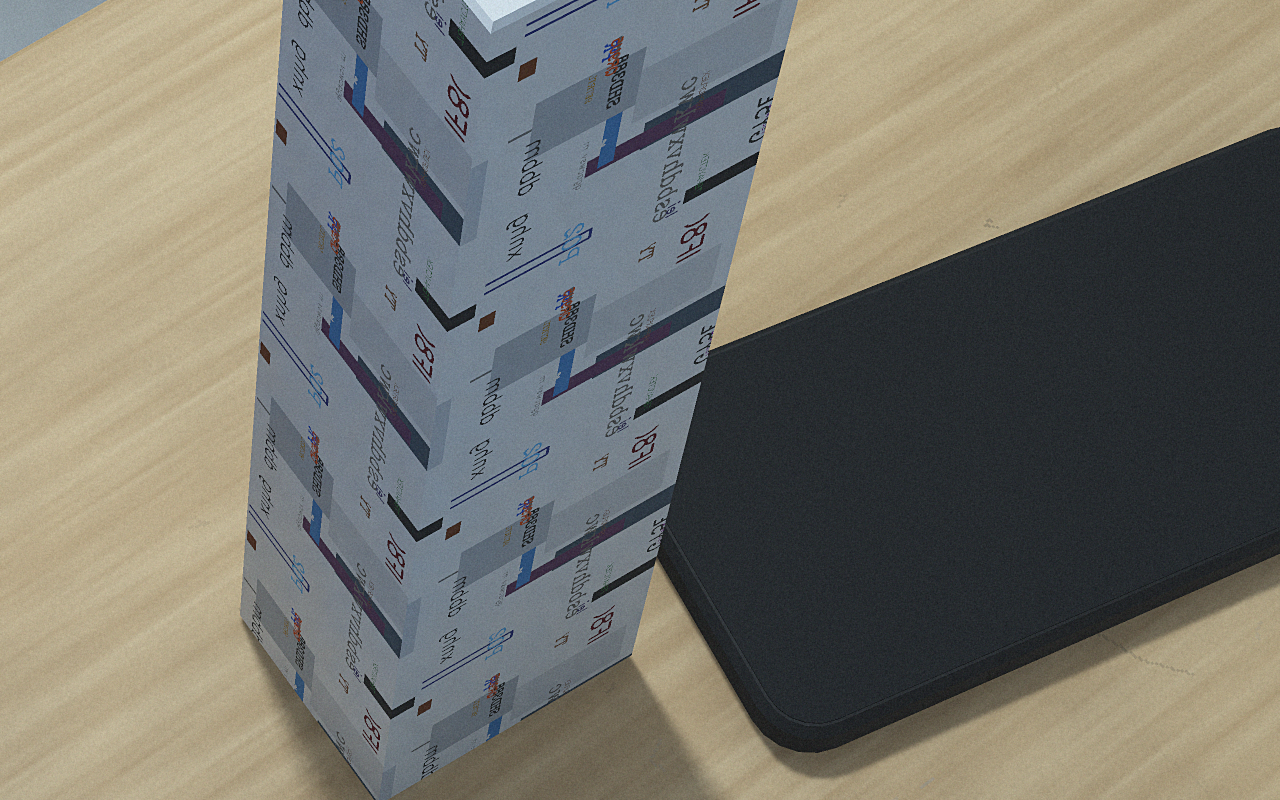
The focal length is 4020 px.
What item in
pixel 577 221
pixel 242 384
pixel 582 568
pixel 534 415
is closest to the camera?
pixel 577 221

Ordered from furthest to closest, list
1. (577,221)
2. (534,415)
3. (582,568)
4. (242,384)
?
(242,384) > (582,568) > (534,415) > (577,221)

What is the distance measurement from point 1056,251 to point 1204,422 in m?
0.040

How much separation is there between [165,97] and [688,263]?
182 mm

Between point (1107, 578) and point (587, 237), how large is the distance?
0.572 feet

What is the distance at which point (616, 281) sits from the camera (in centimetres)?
53.0

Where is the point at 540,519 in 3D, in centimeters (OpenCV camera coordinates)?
(-1.4, 1.7, 57.9)

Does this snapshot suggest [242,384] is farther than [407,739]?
Yes

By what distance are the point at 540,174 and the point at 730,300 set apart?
19.9 cm

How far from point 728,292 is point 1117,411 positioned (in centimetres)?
6.9

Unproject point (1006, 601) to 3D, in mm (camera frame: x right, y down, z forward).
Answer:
(60, 33, 654)

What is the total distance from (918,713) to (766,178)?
0.105 m

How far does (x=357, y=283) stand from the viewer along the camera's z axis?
52.8cm

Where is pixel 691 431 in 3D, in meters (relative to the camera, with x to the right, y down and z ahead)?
(0.009, 0.005, 0.663)

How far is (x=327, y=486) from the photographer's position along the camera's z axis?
0.577 meters

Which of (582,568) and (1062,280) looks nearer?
(582,568)

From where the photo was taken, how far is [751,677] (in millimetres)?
641

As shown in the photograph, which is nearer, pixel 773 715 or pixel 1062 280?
pixel 773 715

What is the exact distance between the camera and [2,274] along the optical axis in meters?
0.673

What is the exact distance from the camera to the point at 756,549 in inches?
25.71

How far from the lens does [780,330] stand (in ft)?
2.215

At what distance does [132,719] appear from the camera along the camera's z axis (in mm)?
634

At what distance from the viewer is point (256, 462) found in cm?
60.0
